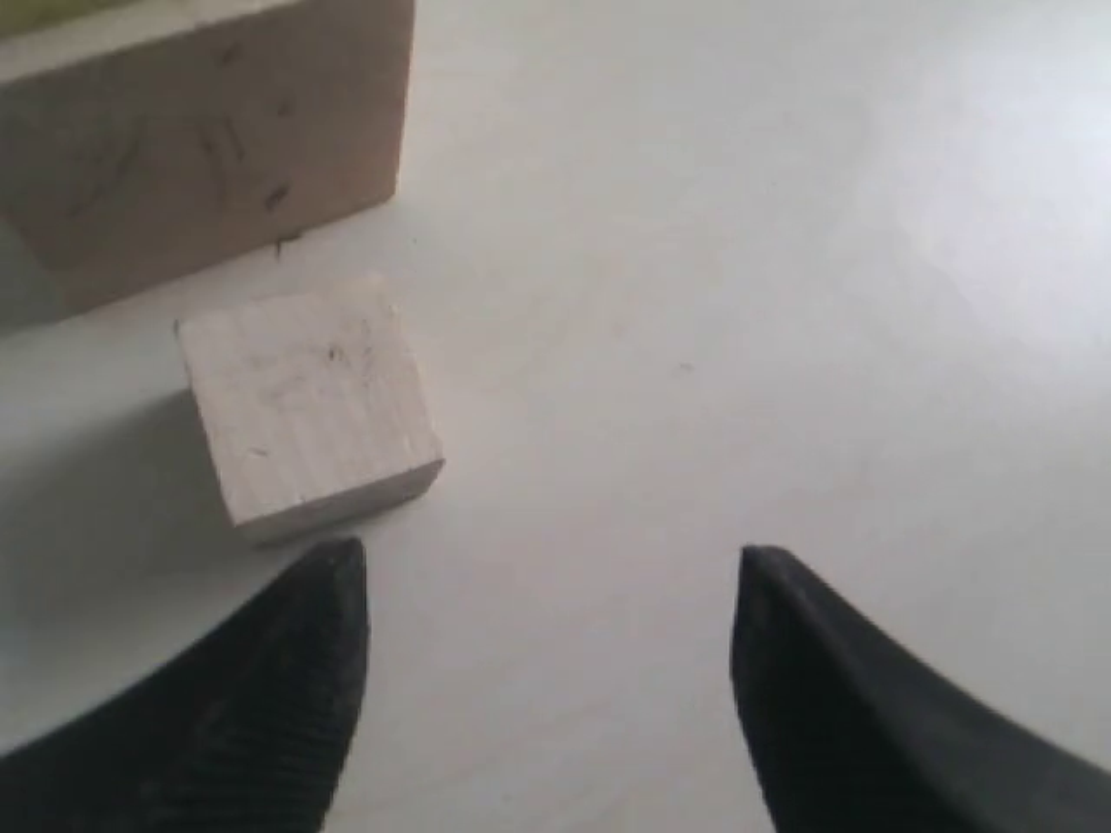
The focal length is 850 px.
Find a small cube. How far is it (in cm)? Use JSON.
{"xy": [306, 380], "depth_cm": 15.5}
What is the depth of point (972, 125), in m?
0.267
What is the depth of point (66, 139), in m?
0.137
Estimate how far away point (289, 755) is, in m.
0.088
